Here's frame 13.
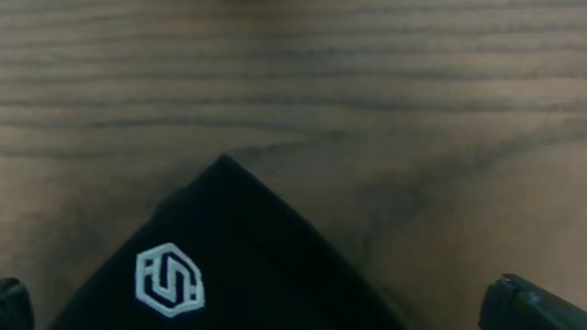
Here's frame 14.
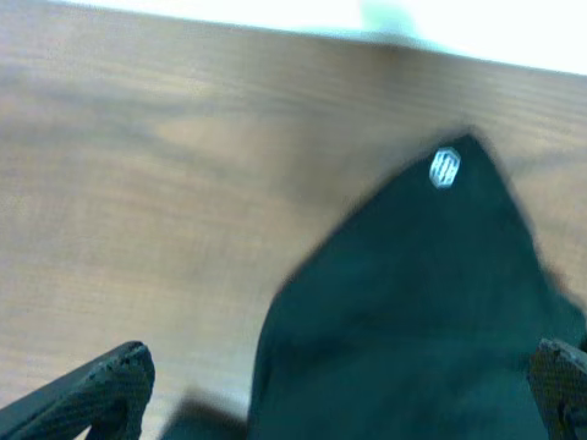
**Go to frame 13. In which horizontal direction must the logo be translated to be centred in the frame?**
Right.

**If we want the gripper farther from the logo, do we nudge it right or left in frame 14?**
Left.

